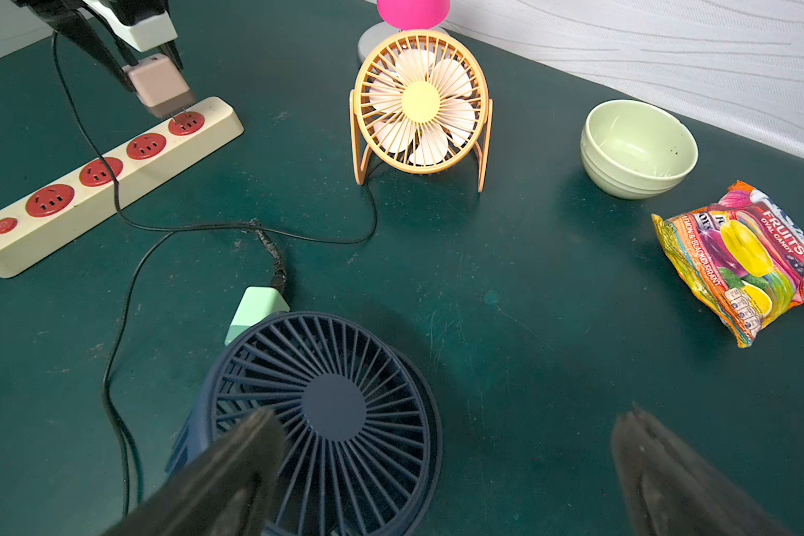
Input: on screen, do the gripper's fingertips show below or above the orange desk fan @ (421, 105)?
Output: Below
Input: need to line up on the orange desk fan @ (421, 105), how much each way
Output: Left: 23 mm, up: 36 mm
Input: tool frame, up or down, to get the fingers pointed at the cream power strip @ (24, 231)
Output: Down
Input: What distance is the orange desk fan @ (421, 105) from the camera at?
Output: Around 355 mm
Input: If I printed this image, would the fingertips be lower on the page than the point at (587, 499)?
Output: No
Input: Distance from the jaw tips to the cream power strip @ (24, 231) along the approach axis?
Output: Around 218 mm
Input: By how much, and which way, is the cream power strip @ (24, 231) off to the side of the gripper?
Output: Left: 380 mm
